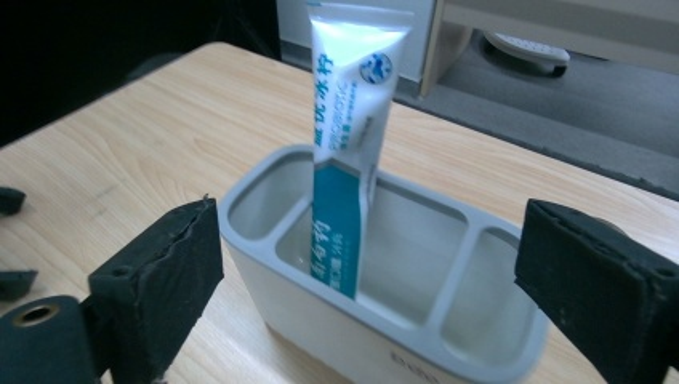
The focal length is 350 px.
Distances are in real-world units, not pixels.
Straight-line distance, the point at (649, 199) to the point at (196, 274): 40.8 cm.
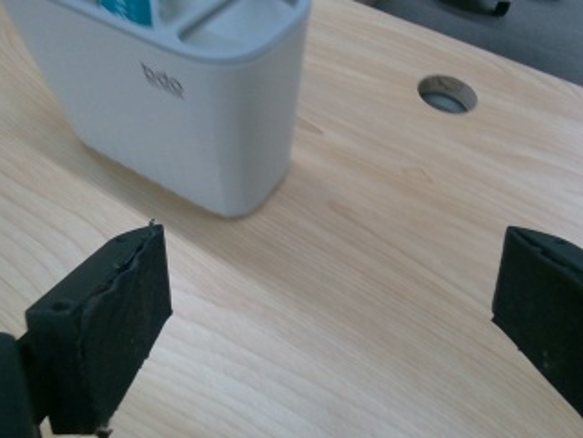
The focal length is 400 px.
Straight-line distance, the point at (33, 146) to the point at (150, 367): 17.6 cm.
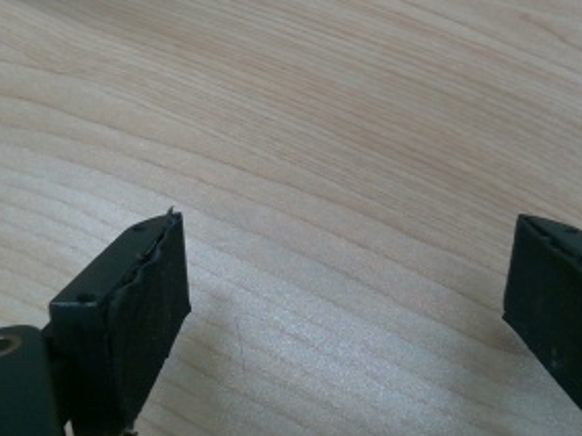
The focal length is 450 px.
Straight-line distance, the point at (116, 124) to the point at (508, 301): 12.5 cm.
